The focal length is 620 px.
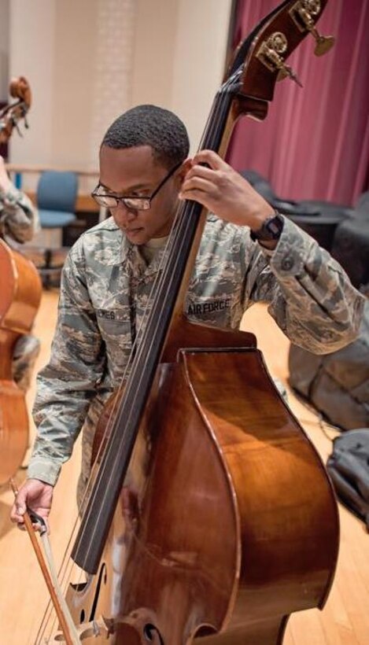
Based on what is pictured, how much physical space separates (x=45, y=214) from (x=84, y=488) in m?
3.58

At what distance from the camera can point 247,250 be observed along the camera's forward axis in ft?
3.41

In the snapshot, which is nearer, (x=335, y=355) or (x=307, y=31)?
(x=307, y=31)

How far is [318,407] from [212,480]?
2.35 meters

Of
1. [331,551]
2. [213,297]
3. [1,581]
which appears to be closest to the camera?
[331,551]

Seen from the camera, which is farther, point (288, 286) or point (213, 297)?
point (213, 297)

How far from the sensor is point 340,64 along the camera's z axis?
4402 millimetres

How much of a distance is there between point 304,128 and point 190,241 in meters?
4.19

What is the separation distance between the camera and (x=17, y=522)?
3.47ft

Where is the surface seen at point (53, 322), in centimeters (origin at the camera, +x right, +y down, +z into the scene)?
(-84, 0, 400)

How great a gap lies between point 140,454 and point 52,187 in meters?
4.07

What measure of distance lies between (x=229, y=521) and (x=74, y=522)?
153 cm

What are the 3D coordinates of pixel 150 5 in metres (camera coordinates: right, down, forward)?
(-0.26, -2.42, 4.77)

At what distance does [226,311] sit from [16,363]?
1.50 m

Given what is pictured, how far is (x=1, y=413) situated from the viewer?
6.01ft

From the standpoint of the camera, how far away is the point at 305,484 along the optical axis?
30.9 inches

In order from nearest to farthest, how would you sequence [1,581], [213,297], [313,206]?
[213,297], [1,581], [313,206]

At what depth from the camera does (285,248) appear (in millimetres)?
779

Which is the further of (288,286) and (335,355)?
(335,355)

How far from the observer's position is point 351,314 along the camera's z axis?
0.84m

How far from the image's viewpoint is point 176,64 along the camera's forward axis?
4.85m

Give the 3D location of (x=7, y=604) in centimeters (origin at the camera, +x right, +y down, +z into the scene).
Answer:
(-50, 79, 175)

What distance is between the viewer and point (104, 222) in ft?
3.76
